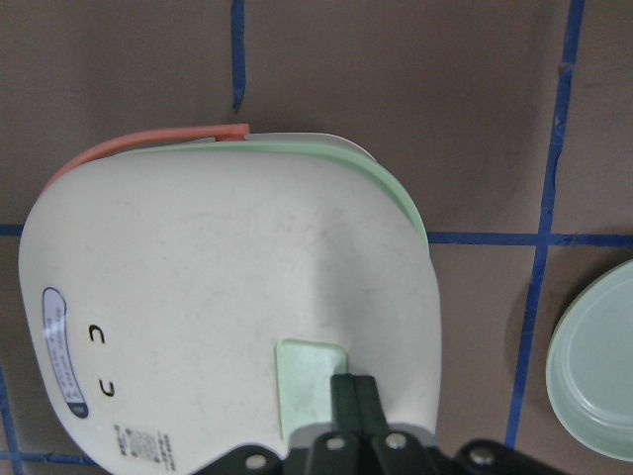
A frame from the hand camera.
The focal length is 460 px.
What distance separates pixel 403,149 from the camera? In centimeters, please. 35.6
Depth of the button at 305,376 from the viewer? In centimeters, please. 17.6
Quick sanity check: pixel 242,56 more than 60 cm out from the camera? no
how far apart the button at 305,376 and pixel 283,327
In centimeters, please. 2.1
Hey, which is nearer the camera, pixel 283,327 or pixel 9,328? pixel 283,327
